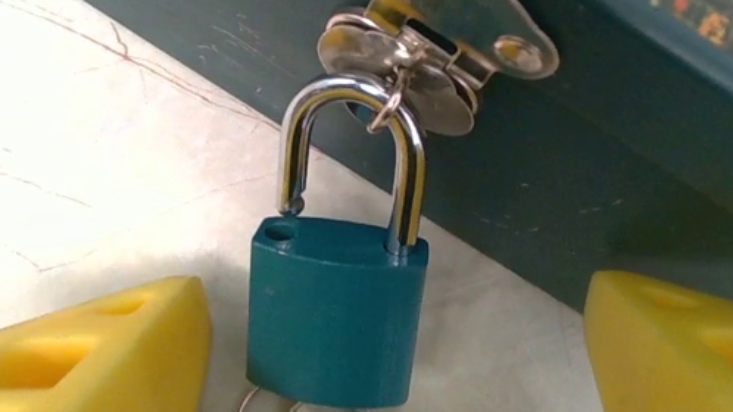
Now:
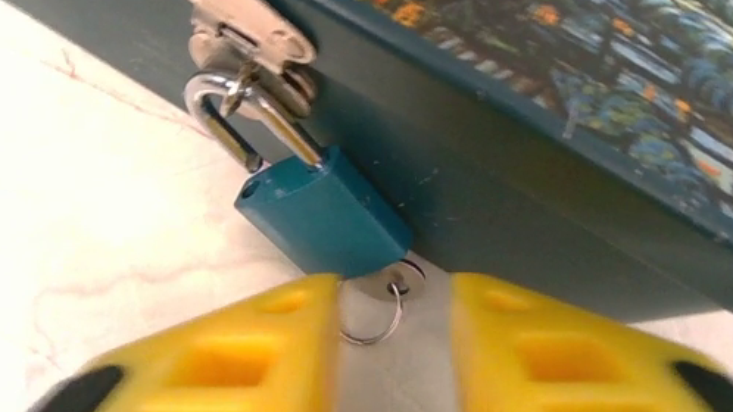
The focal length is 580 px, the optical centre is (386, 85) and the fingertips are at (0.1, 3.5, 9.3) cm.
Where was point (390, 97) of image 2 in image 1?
[643, 131]
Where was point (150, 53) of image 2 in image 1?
[234, 41]
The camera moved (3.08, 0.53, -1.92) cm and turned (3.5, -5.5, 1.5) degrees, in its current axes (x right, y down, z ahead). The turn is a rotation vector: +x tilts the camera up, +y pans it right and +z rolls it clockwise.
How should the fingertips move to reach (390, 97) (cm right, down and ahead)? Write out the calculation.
Same point in image 1: (643, 131)
Lens distortion: small
Corrected for the turn = (643, 131) rotated by (-3.5, 5.5, -1.5) degrees = (716, 162)
Disparity in x = 716 - 390 = 326 px
Pixels from centre = 716 - 386 = 330 px
Depth = (focal length · move right - pixels from centre · move ahead) / disparity = (580 · 3.08 - 330 · (-1.92)) / 326 = (1786.4 - (-633.6)) / 326 = 2420 / 326 = 7.4 cm
Right of the camera = (x - centre x) · depth / focal length = (390 - 386) · 7.4 / 580 = 0.1 cm
Down from the camera = (y - centre y) · depth / focal length = (97 - 85) · 7.4 / 580 = 0.2 cm
From the fingertips = (right, down, depth) - fingertips = (0.1, 0.2, 7.4) - (0.1, 3.5, 9.3) = (0.0, -3.3, -1.9) cm
Is that point where the fingertips would close? no
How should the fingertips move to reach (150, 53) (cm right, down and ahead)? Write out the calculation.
Same point in image 1: (234, 41)
Lens distortion: small
Corrected for the turn = (234, 41) rotated by (-3.5, 5.5, -1.5) degrees = (292, 80)
Disparity in x = 292 - 150 = 142 px
Pixels from centre = 292 - 386 = -94 px
Depth = (focal length · move right - pixels from centre · move ahead) / disparity = (580 · 3.08 - (-94) · (-1.92)) / 142 = (1786.4 - 180.48) / 142 = 1605.92 / 142 = 11.3 cm
Right of the camera = (x - centre x) · depth / focal length = (150 - 386) · 11.3 / 580 = -4.6 cm
Down from the camera = (y - centre y) · depth / focal length = (53 - 85) · 11.3 / 580 = -0.6 cm
From the fingertips = (right, down, depth) - fingertips = (-4.6, -0.6, 11.3) - (0.1, 3.5, 9.3) = (-4.7, -4.1, 2.0) cm
Is that point where the fingertips would close? no
